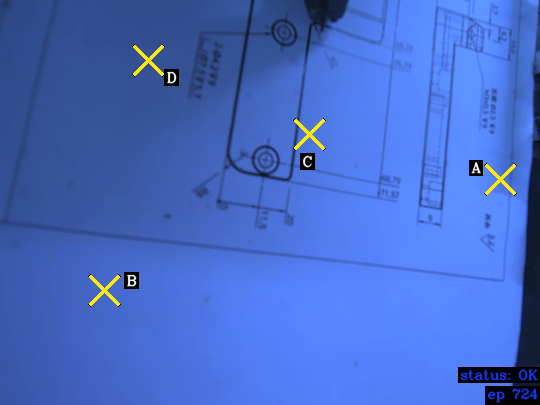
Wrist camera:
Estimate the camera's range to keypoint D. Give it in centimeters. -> 8.7 cm
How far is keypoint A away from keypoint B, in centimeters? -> 12.0 cm
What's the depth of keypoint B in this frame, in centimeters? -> 8.4 cm
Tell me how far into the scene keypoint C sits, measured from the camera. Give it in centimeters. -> 9.2 cm
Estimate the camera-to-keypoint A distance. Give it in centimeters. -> 9.9 cm
